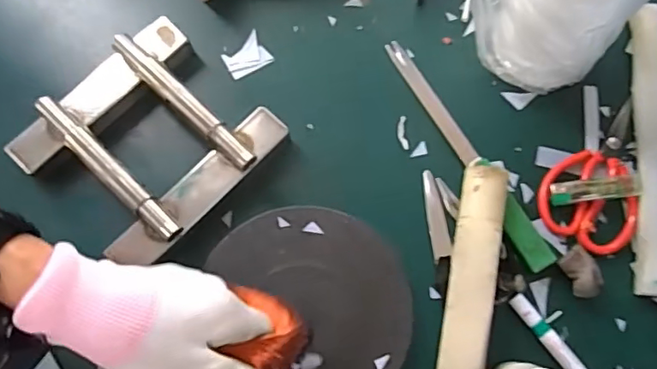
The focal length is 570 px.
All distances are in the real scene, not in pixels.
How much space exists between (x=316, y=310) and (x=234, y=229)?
0.361 feet

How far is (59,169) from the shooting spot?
546 millimetres

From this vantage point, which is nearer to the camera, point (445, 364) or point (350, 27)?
point (445, 364)

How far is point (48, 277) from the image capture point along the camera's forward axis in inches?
11.06

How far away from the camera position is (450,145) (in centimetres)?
55.7

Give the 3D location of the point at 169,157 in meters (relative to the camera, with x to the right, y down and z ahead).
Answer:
(-0.153, -0.025, 0.561)

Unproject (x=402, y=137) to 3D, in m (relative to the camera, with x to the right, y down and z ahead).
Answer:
(0.074, -0.047, 0.566)

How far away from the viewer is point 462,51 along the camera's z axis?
1.951 feet

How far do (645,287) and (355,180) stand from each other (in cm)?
28.8

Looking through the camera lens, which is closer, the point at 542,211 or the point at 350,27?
the point at 542,211

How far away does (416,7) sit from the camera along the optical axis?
23.99 inches

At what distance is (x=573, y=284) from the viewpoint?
1.649 ft

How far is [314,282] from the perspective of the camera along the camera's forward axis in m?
0.512

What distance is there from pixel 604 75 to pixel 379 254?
30.9 cm

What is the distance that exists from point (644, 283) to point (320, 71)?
14.74 inches

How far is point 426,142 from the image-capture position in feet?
1.845

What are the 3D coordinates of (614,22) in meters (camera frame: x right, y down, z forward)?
(0.240, -0.135, 0.468)

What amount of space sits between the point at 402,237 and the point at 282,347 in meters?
0.205

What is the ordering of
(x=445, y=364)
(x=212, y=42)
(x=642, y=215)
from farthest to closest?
(x=212, y=42) → (x=642, y=215) → (x=445, y=364)

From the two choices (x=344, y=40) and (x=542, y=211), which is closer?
(x=542, y=211)

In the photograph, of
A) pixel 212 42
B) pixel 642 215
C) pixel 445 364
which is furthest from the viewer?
pixel 212 42

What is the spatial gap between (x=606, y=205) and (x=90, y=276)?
18.40 inches

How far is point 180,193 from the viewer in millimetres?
528
